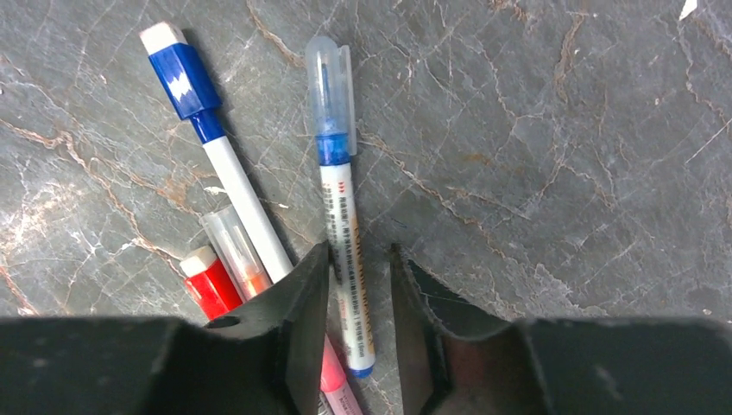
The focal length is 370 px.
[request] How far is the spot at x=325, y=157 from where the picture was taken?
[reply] 13.3 cm
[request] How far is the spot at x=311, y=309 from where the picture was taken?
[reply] 9.4 cm
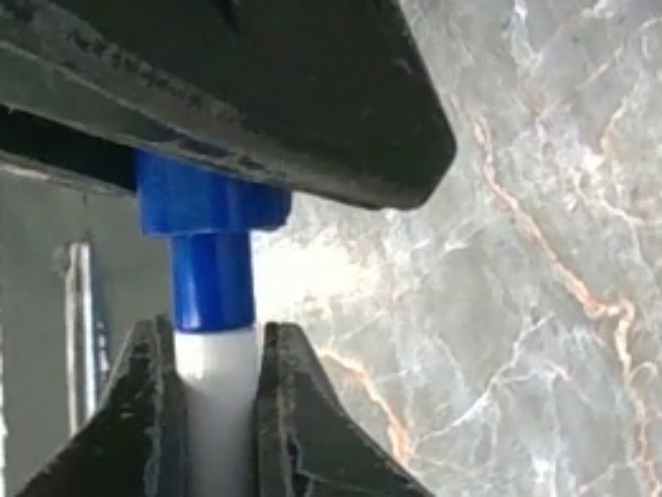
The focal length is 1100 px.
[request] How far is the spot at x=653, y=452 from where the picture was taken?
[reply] 23.7 cm
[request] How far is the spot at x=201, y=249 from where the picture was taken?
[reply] 11.6 cm
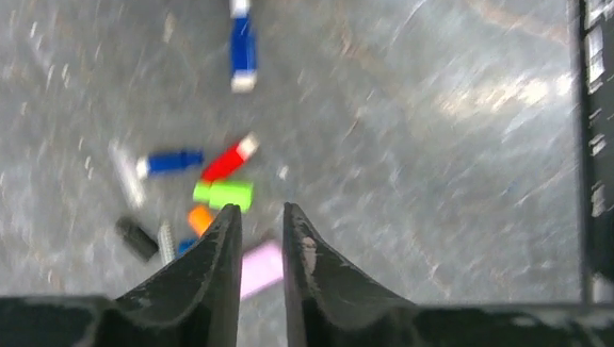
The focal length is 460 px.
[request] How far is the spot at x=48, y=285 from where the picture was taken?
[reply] 33.3 cm
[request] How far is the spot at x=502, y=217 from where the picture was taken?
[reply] 27.3 cm
